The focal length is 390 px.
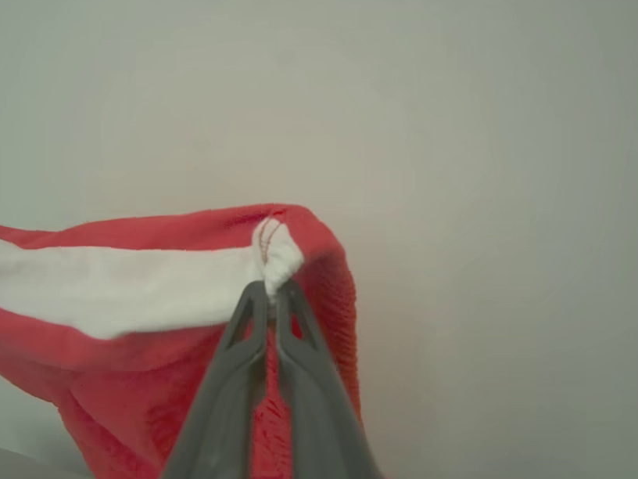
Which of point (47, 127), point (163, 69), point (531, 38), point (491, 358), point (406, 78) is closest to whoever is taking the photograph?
point (531, 38)

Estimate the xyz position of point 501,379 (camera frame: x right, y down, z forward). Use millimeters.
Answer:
(144, 111, 301)

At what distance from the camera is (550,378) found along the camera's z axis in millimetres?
287

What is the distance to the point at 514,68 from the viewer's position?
0.813ft

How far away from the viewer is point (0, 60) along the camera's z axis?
1.276 ft

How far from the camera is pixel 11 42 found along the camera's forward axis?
0.378 metres

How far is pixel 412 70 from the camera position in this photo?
0.876ft

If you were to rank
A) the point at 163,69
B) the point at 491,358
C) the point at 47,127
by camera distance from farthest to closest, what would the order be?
the point at 47,127 → the point at 163,69 → the point at 491,358

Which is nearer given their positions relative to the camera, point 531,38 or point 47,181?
point 531,38

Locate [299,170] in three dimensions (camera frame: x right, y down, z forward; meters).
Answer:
(-0.016, -0.055, 0.315)

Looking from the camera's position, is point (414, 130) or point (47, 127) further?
point (47, 127)

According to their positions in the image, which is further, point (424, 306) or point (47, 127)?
point (47, 127)

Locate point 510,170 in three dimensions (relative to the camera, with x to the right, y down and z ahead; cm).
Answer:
(12.4, -4.4, 26.3)

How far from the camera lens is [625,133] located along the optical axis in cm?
23.7

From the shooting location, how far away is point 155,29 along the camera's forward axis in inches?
12.69

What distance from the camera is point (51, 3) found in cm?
34.9

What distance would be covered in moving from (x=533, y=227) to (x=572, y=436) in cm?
17.1

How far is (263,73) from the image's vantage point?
0.302 m

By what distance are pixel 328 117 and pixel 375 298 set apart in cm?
14.7

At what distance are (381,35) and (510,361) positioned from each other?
25.1cm

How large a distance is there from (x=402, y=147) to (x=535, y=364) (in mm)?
189

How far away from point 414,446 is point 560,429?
0.121 m
